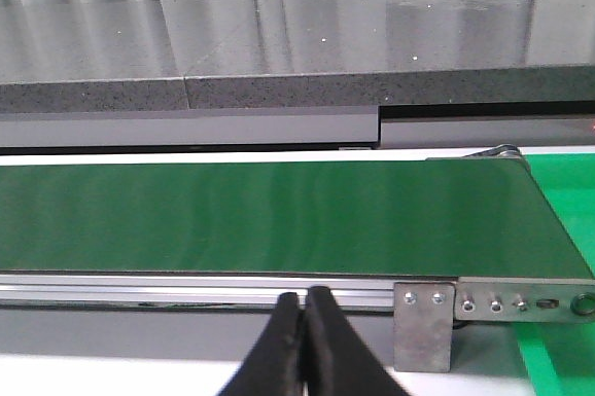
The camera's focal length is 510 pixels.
Operator: To line the hand up with the green tray at pixel <580, 386>, how far left or right, and how far up or down (cm)? Just the number. Positive means right and up.
Robot: (15.9, -14.0)
Operator: Teleop check — nudging the hand 20 cm forward, would it still be short of the green tray at pixel <580, 386>?
Robot: No
